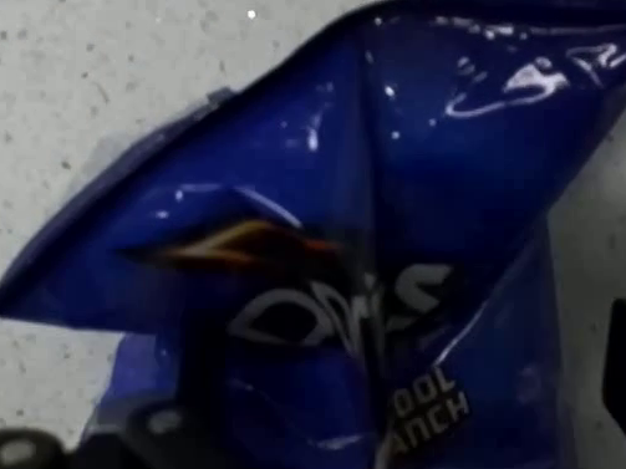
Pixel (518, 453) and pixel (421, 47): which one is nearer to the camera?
pixel (421, 47)
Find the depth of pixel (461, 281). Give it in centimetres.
16.0
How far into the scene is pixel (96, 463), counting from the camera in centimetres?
11.8
